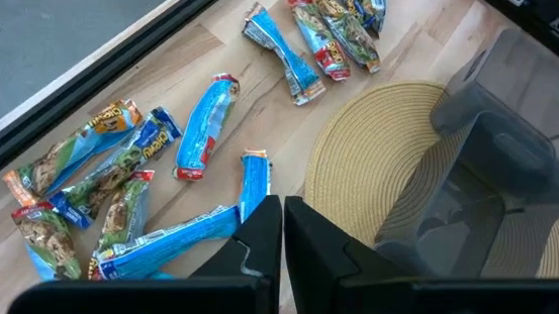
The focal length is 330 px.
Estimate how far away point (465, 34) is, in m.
0.500
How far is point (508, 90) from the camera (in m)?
0.467
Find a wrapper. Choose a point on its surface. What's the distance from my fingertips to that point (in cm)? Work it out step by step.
Where the fingertips would meet: pixel (282, 209), depth ≈ 11.0 cm
Wrapper: pixel (306, 88), depth ≈ 38.6 cm
Forward = object depth - fingertip depth = 38.6 - 11.0 = 27.6 cm
Right of the fingertips ≈ 5.4 cm
Down from the fingertips ≈ -9.5 cm
Total distance = √(forward² + right² + down²) = √(27.6² + 5.4² + (-9.5)²) = 29.7 cm
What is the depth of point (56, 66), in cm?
121.8
